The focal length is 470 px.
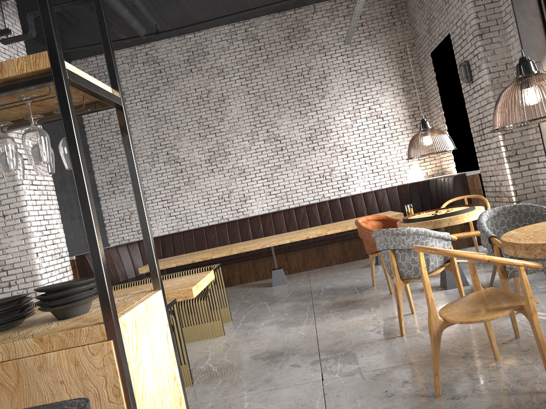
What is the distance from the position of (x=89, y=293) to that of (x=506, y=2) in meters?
5.66

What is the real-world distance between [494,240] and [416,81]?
650cm

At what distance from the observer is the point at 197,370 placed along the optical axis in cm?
423

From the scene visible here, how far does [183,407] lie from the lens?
7.23 feet

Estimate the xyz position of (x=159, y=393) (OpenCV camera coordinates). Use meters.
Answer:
(-0.47, 0.82, 1.95)

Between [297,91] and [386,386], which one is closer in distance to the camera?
[386,386]

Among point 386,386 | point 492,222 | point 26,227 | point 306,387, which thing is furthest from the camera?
point 26,227

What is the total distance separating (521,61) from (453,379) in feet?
6.58

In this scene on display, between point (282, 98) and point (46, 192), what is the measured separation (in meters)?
4.77

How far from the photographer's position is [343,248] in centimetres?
836

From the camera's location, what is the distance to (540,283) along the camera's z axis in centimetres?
465

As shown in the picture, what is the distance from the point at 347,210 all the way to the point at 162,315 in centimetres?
691

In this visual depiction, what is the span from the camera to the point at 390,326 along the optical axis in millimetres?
4313

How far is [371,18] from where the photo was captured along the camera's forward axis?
30.6 feet

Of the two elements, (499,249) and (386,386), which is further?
(499,249)

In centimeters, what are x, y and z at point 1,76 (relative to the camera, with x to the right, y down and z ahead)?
(-97, -42, 169)

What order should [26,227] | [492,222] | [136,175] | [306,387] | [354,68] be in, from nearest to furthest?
[136,175], [306,387], [492,222], [26,227], [354,68]

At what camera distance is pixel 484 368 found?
120 inches

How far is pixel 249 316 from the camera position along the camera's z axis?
5884mm

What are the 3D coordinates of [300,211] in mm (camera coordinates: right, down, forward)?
(528, 318, 8909)

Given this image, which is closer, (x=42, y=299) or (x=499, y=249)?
(x=42, y=299)

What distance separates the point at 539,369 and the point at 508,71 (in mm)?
3975

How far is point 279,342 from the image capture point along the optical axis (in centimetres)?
452
